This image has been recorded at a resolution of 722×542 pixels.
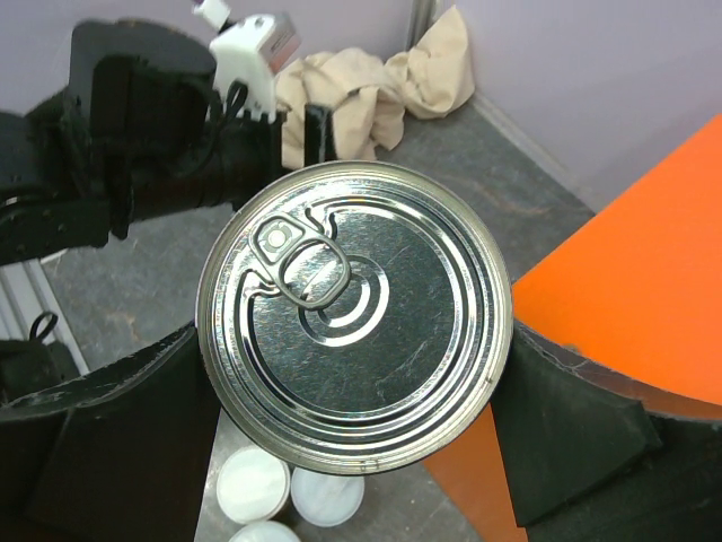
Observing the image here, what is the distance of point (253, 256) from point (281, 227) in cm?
1.1

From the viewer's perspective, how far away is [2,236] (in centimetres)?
22.8

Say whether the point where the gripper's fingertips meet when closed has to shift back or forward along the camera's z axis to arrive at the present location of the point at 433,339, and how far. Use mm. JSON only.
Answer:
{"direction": "back", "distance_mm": 34}

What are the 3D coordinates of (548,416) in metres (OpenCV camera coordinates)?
(0.041, 0.031, 0.095)

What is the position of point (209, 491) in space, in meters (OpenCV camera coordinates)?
(-0.159, 0.230, 0.459)

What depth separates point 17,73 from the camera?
0.492m

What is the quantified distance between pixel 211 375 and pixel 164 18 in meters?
0.587

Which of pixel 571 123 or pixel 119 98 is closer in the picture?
pixel 119 98

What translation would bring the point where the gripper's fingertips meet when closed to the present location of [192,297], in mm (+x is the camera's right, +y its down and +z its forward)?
(-216, 16, 418)

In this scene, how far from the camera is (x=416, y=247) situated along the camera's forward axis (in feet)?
0.397

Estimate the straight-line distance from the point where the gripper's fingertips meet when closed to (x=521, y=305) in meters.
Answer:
0.085

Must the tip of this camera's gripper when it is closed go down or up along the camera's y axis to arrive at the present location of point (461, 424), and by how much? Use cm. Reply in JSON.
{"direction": "down", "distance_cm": 2.1}

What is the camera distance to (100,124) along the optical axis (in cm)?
23.3

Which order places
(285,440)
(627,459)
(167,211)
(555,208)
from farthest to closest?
(555,208) → (167,211) → (285,440) → (627,459)

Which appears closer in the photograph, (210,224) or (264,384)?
(264,384)

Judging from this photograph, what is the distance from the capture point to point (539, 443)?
10.0 centimetres

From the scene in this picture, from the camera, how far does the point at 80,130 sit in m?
0.242

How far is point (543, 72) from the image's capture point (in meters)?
0.651

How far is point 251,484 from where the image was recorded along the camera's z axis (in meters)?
0.398

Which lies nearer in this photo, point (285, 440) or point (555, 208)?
point (285, 440)

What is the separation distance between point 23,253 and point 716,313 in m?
0.350

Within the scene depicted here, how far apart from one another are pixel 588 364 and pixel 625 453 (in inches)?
1.26

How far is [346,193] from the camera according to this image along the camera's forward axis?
4.88 inches

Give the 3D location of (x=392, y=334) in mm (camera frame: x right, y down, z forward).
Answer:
(8, 17, 117)

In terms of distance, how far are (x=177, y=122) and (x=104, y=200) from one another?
0.204 feet

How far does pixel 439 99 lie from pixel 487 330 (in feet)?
2.235

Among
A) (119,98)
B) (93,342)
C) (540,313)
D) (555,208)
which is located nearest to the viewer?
(540,313)
